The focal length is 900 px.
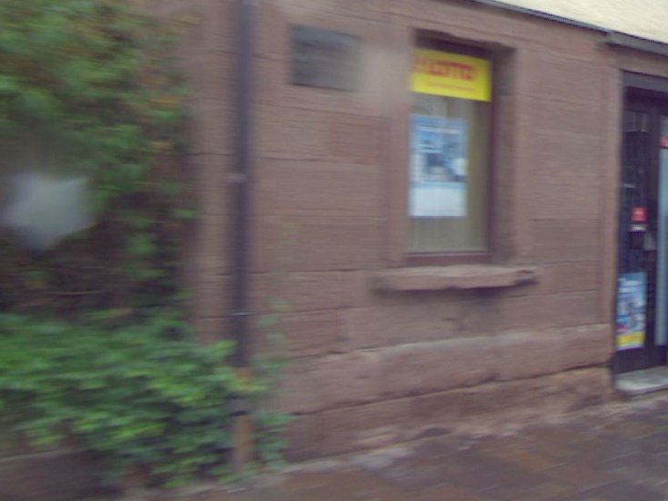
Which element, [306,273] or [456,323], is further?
[456,323]

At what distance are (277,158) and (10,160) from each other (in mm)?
1229

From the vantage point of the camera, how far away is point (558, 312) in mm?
6009

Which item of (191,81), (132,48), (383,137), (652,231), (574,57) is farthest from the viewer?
(652,231)

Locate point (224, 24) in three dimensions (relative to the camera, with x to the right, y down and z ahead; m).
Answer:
(-0.52, -1.07, 4.55)

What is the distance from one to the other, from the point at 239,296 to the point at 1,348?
3.37ft

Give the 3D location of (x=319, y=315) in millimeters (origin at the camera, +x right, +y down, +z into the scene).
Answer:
(-60, 336, 4977)

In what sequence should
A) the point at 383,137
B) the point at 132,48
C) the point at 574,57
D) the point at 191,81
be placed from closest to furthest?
the point at 191,81 < the point at 132,48 < the point at 383,137 < the point at 574,57

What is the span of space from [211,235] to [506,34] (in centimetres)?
231

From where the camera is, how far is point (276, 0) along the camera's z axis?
15.4 feet

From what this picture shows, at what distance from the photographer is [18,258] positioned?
5.57 m

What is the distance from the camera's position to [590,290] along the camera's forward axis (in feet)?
20.2

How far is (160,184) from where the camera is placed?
4999 millimetres

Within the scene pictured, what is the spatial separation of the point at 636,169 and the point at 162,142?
4444 mm

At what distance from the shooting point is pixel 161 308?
15.9 ft

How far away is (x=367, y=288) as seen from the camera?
5.13 m

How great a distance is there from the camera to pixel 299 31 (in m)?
4.79

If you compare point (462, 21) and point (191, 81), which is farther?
point (462, 21)

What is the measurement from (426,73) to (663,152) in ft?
9.01

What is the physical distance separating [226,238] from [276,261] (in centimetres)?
31

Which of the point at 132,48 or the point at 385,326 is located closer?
the point at 132,48

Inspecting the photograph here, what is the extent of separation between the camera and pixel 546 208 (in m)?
5.90

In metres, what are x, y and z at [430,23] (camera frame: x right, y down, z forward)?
(0.57, -1.29, 5.27)
